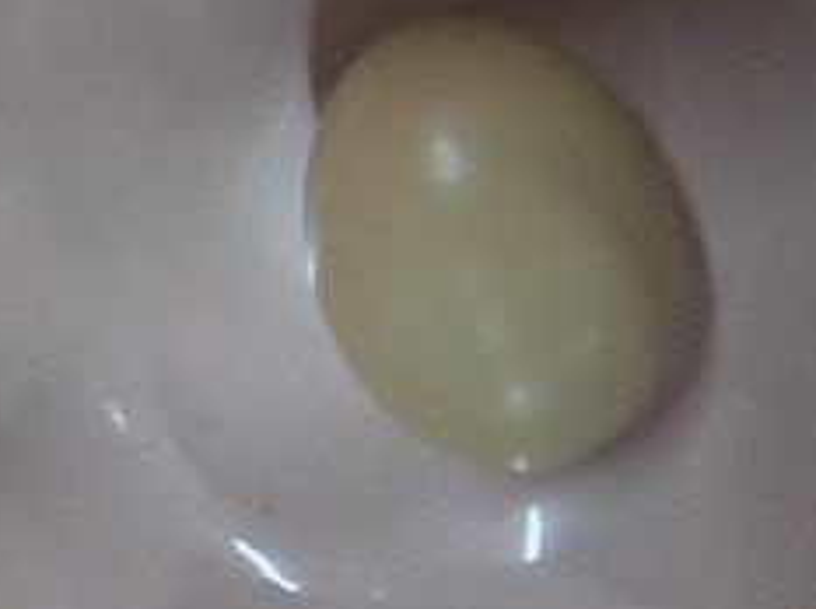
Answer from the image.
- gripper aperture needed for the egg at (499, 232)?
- roughly 4.4 cm
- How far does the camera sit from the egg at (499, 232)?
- roughly 18.2 cm
